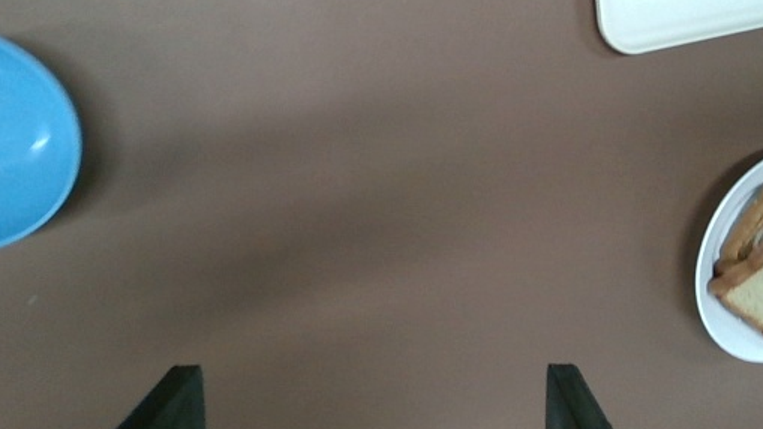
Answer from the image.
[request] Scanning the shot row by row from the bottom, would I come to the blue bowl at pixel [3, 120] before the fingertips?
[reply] No.
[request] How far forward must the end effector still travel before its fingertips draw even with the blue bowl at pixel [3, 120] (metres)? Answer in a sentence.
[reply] The axial distance from the jaws to the blue bowl at pixel [3, 120] is 0.213 metres.
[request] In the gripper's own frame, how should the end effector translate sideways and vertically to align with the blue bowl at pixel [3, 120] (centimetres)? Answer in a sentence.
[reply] Aligning the claw with the blue bowl at pixel [3, 120] in the gripper's own frame takes 25.4 centimetres left and 6.8 centimetres up.
